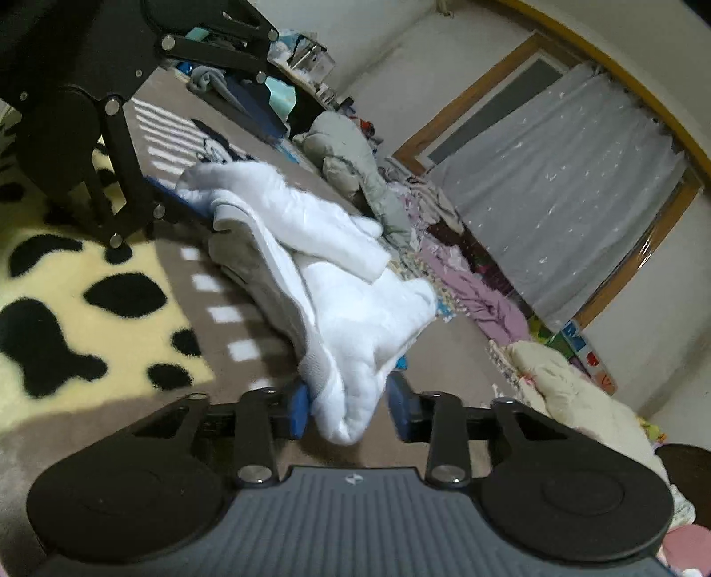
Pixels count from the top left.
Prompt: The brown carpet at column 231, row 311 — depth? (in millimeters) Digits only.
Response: 173

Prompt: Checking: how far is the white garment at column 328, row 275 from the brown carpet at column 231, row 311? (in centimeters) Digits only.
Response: 5.9

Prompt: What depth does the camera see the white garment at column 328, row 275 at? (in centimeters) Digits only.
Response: 19.1

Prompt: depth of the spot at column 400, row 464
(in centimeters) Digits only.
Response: 18.7

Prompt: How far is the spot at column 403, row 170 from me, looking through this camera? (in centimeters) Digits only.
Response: 197.0

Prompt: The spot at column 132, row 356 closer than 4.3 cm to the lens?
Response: no

